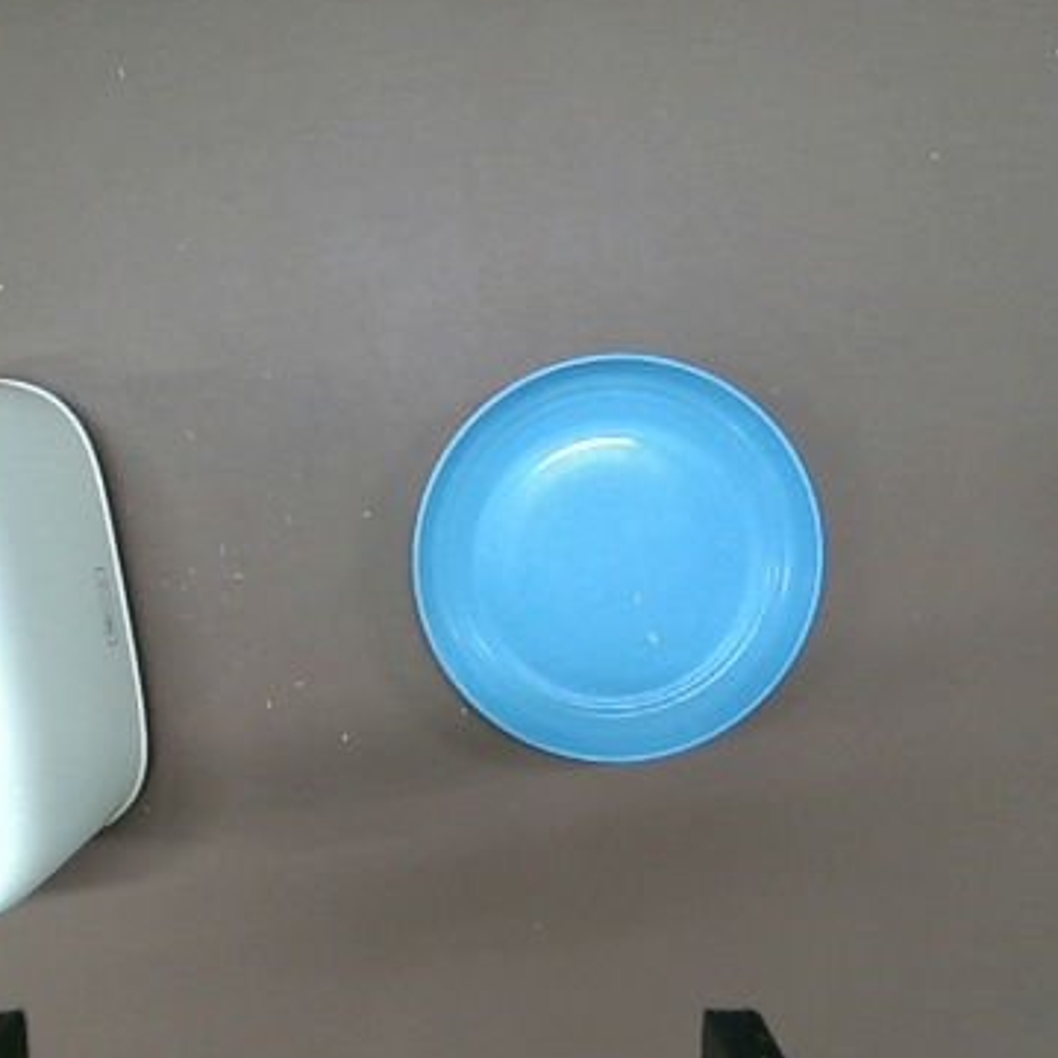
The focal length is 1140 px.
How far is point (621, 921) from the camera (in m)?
0.60
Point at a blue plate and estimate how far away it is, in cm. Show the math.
Location: (618, 545)
Edge pixels: (415, 558), (821, 558)
Size in the image = 821 - 415 = 406 px
Physical size ≈ 19.8 cm
Distance from the camera = focal length * physical size / size in the image = 1140 * 19.8 / 406 = 55.6 cm
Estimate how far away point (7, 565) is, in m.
0.44
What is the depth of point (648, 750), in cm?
57.0
